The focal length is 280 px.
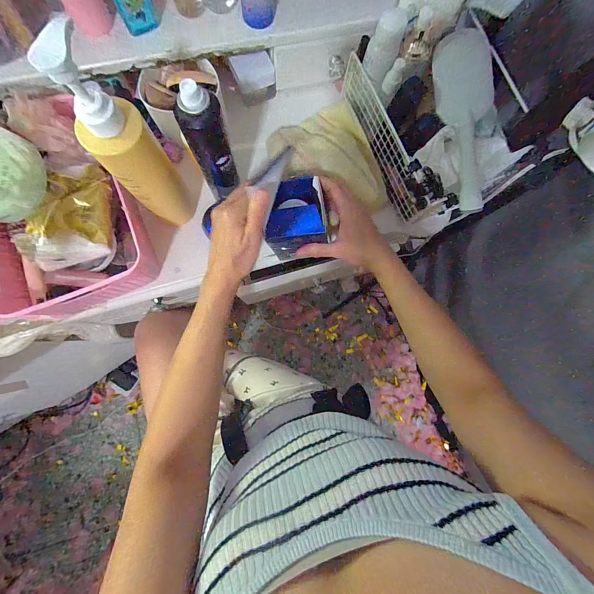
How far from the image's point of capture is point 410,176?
1.274 ft

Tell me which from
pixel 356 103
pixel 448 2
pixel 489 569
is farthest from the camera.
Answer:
pixel 356 103

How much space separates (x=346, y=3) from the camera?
0.413 m

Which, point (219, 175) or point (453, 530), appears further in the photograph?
point (219, 175)

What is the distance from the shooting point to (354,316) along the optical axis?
3.855ft

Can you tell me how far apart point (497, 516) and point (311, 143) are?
453 mm

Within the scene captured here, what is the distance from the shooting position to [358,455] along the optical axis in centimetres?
27.9

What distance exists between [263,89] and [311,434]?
20.80 inches

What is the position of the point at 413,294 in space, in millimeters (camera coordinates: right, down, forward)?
(161, -3, 380)

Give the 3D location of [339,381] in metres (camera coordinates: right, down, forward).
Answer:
(0.178, 0.352, 1.156)

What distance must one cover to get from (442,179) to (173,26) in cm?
43.1

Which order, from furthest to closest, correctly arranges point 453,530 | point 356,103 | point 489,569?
point 356,103, point 453,530, point 489,569

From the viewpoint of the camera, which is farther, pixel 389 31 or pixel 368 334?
pixel 368 334

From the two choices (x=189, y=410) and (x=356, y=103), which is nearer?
(x=189, y=410)

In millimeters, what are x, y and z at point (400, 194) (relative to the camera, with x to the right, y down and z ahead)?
(159, -158, 426)

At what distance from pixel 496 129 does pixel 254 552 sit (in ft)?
1.828

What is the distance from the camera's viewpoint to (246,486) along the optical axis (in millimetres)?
294

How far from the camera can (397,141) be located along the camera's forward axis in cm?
39.2

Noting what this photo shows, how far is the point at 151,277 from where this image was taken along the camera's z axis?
0.421 meters

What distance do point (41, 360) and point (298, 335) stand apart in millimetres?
1034

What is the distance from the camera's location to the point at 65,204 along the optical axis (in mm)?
341

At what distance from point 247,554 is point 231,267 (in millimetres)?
258

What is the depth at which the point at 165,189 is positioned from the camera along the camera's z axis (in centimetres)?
36.7
